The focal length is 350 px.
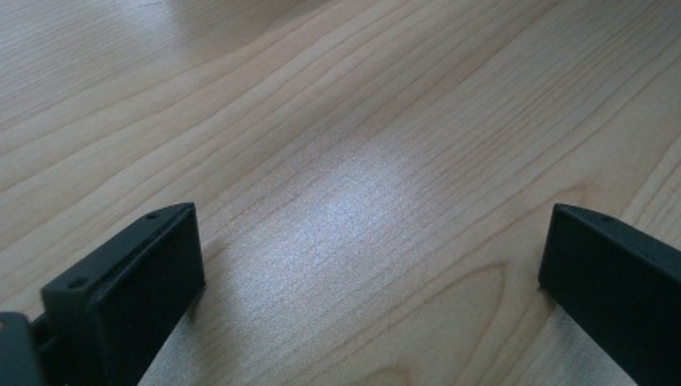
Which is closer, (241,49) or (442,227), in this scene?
(442,227)

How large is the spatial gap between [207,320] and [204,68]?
9.3 cm

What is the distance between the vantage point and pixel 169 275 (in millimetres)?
70

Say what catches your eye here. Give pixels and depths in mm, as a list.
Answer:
- pale wooden worktop (354, 200): 107 mm

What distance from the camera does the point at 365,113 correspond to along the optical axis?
122 millimetres

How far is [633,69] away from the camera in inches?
5.12

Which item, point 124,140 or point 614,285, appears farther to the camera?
point 124,140

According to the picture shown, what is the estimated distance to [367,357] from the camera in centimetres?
8.7

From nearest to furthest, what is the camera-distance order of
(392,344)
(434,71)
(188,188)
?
(392,344) < (188,188) < (434,71)

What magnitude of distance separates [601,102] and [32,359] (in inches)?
6.48

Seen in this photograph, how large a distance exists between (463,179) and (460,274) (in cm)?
3.0

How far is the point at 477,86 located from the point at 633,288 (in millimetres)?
87

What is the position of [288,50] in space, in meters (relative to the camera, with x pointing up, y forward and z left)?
(0.056, 0.136, 0.020)

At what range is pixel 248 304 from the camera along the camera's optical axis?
9.3 centimetres

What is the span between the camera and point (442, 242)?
0.330 ft

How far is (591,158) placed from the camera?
4.43 inches

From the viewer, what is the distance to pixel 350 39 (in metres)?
0.139

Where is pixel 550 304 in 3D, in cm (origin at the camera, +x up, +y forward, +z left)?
(-3.0, 9.2, -5.7)
